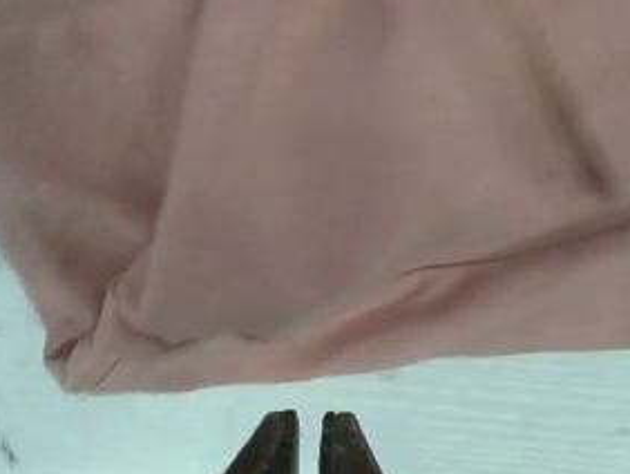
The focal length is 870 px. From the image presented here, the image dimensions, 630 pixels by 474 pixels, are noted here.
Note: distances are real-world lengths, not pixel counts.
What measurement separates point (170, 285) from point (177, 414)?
0.043 metres

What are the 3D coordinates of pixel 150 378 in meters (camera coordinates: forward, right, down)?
(0.194, -0.036, 0.032)

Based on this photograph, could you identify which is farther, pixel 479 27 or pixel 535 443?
pixel 535 443

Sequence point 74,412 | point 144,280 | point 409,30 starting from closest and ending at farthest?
1. point 409,30
2. point 144,280
3. point 74,412

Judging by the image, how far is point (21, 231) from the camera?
0.178m

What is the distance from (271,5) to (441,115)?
3.8 cm

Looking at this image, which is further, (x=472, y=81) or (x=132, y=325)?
(x=132, y=325)

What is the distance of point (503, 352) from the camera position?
0.200 metres

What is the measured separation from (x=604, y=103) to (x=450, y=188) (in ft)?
0.113

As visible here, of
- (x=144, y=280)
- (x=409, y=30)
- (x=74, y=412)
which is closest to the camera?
(x=409, y=30)

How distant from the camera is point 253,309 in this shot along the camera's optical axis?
19.0cm

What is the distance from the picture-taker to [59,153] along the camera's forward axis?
0.574 ft

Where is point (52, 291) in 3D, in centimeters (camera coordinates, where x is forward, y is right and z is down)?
(18.4, -5.4, 1.2)

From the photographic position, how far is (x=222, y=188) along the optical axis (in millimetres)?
179

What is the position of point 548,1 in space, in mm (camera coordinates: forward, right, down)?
(159, 43, -43)

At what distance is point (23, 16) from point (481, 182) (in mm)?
93

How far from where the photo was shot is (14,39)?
0.168 meters

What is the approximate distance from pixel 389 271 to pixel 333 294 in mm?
13

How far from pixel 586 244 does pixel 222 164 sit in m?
0.079

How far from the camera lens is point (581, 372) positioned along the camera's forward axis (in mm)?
208

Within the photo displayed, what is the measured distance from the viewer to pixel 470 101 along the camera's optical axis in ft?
0.547

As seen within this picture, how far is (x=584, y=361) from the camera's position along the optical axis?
207 millimetres

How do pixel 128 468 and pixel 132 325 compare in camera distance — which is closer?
pixel 132 325
